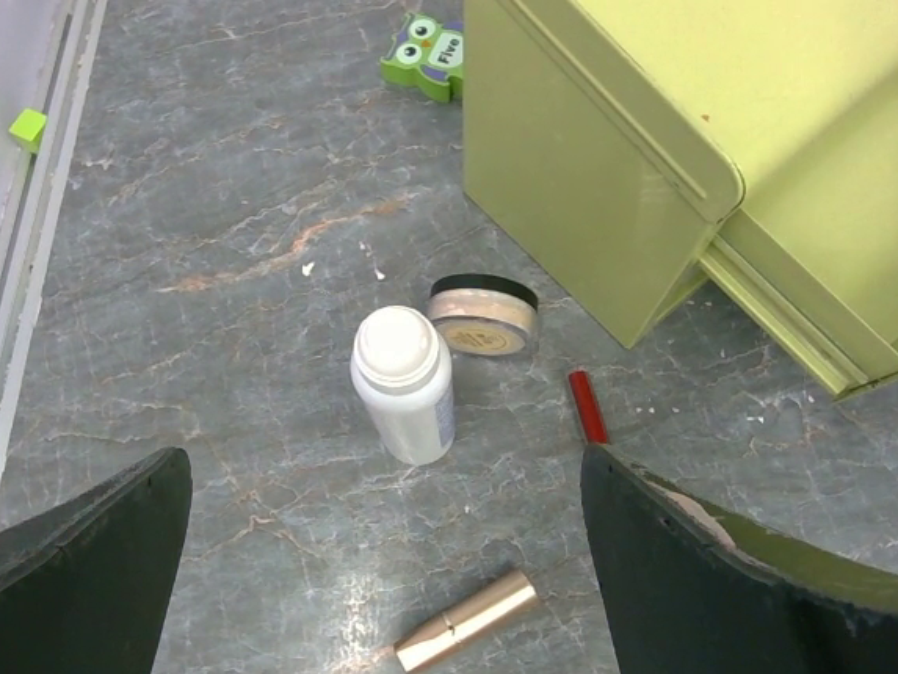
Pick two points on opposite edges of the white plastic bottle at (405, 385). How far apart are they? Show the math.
Real size ≈ 4.1 cm
Endpoints: (355, 388), (452, 383)
Apparent size = √((452 − 355)² + (388 − 383)²) = 97 px
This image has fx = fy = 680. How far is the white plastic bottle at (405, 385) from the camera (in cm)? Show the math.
Depth = focal length × real size ÷ apparent size = 680 × 4.1 ÷ 97 = 28.7 cm
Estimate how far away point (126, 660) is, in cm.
11.1
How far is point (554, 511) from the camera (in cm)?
38.1
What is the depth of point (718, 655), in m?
0.088
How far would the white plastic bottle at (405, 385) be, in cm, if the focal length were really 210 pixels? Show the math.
Depth = focal length × real size ÷ apparent size = 210 × 4.1 ÷ 97 = 8.9 cm
